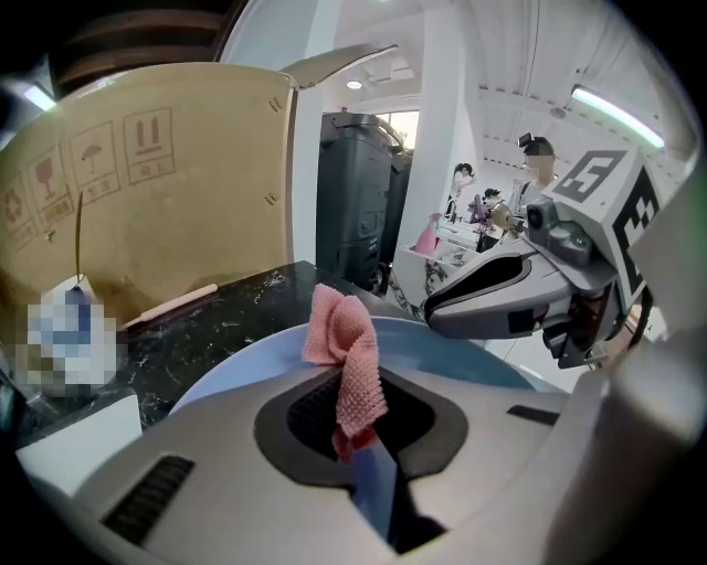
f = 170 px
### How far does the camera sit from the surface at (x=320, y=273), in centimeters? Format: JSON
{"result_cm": 28.5}

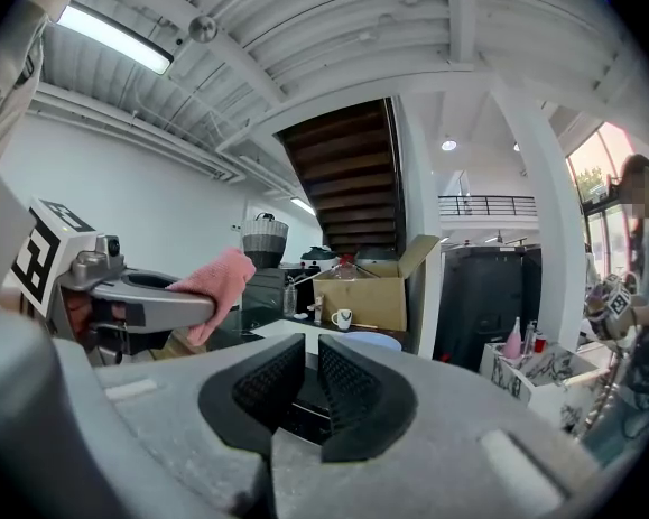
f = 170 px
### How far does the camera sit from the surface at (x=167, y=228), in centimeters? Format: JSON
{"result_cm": 176.7}

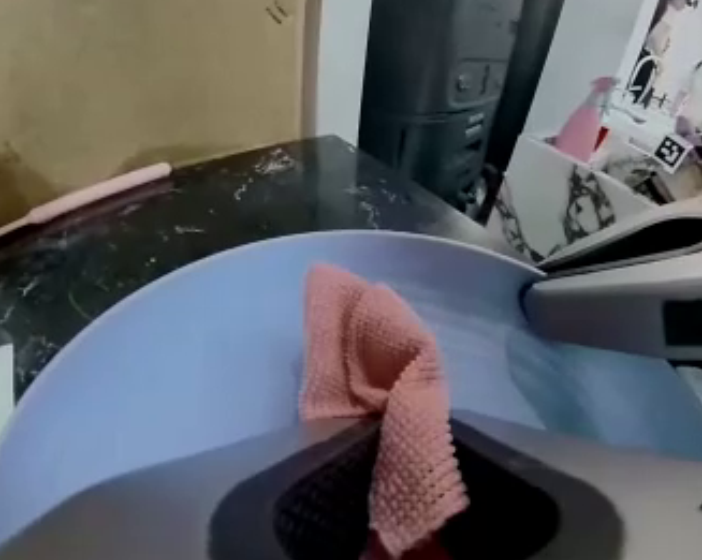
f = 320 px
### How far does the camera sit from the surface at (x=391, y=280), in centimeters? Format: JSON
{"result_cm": 15.6}

